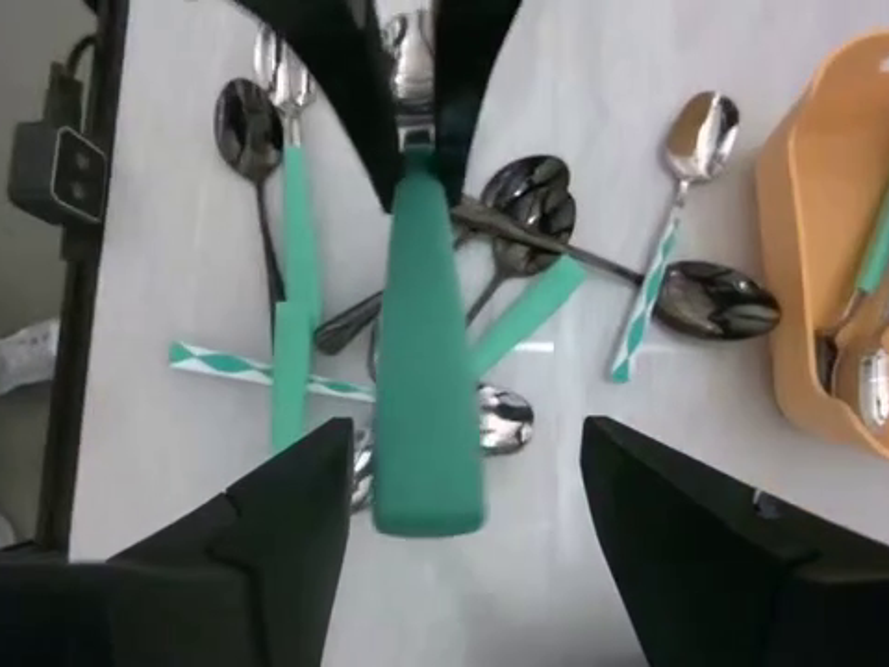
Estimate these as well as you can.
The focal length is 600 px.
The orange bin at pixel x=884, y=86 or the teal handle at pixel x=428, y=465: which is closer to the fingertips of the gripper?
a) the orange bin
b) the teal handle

b)

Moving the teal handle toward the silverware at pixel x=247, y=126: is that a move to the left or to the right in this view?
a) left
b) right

a)

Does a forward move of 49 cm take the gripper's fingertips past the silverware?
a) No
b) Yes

b)

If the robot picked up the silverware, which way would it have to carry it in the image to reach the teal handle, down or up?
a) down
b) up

a)

